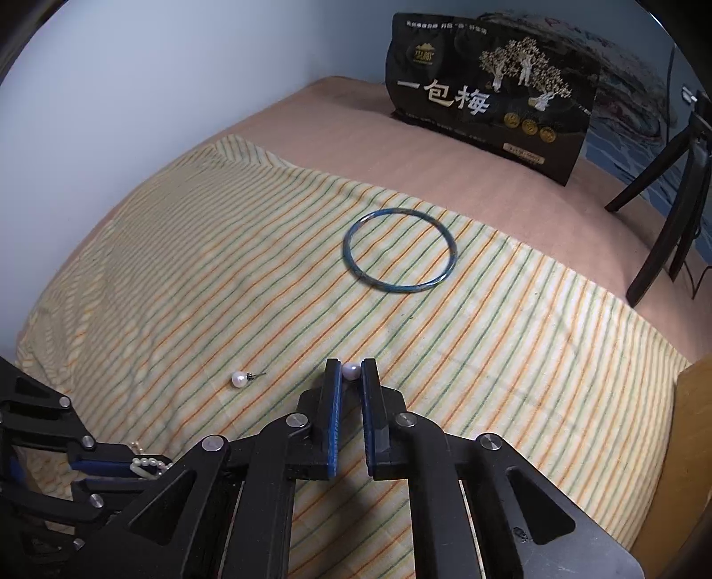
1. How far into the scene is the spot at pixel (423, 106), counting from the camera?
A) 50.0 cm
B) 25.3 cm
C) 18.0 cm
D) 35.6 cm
B
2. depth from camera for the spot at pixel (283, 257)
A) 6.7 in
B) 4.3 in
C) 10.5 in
A
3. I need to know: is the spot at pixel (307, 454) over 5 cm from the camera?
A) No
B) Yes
B
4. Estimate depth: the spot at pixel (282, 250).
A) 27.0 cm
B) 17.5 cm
B
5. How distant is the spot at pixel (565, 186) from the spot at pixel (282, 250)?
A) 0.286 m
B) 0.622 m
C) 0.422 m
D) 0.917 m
A
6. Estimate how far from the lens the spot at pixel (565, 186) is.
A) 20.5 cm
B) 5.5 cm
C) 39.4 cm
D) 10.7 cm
A
